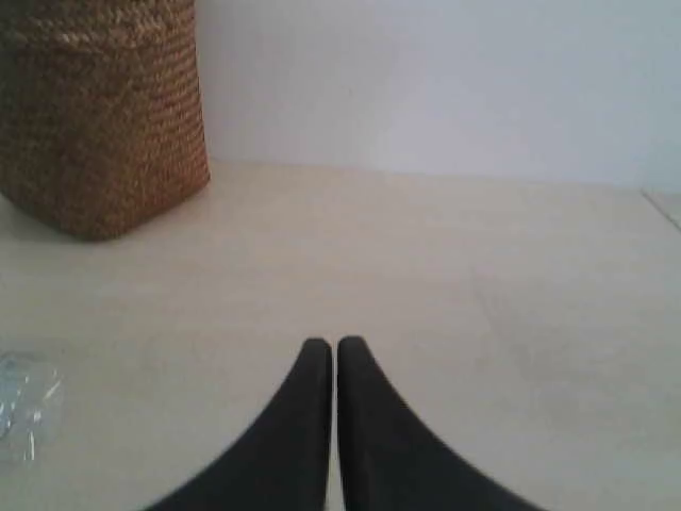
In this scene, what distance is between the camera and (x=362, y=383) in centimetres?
9.3

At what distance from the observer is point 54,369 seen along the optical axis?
14.54 inches

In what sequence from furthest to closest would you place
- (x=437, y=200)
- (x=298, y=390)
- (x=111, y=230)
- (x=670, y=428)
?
(x=437, y=200), (x=111, y=230), (x=670, y=428), (x=298, y=390)

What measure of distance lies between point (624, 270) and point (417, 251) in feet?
0.653

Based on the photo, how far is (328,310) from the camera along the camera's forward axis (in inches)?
17.30

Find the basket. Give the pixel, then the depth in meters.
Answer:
(101, 118), 0.447 meters

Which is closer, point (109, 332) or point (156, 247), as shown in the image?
point (109, 332)

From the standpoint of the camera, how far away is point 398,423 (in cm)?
8.0

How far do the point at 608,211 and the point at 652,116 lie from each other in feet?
0.414

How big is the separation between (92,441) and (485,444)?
0.243 m

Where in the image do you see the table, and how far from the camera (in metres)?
[662, 208], 0.642 metres

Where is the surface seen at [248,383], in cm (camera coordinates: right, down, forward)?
(-6.3, 10.5, 36.7)

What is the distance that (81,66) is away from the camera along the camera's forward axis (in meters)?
0.416

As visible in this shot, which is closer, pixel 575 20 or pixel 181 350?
pixel 181 350

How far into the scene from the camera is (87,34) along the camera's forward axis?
0.404m

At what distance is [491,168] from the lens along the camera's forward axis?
68.1 cm

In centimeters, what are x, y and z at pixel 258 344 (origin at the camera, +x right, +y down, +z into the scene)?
(-6.2, 8.4, 40.1)

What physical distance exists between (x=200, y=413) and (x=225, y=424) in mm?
19

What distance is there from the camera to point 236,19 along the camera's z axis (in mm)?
605
